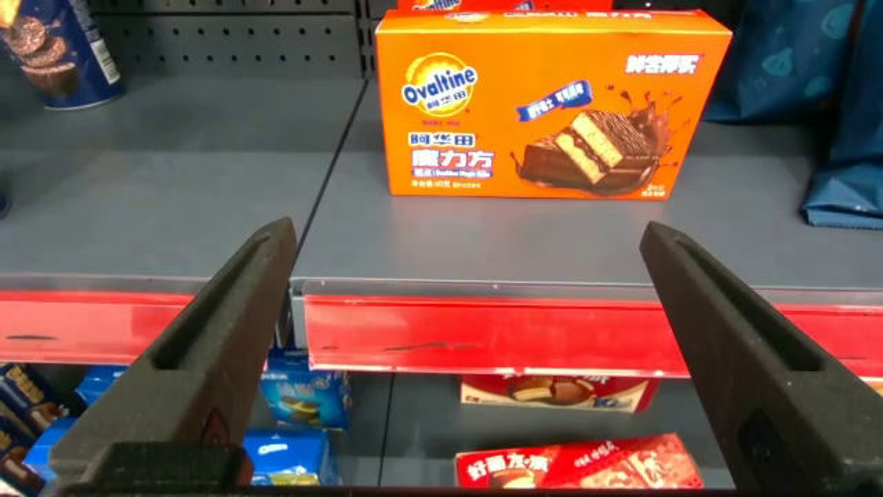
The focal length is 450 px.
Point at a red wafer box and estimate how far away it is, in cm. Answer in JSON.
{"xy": [649, 461], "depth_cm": 47.2}
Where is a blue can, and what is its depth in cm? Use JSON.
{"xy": [50, 33], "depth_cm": 35.5}
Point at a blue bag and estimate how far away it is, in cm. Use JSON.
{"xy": [787, 62], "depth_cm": 33.0}
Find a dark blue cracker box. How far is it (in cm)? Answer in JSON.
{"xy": [308, 394], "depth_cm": 56.7}
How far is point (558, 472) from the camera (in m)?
0.466
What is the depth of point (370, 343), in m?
0.239
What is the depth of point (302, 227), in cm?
27.3
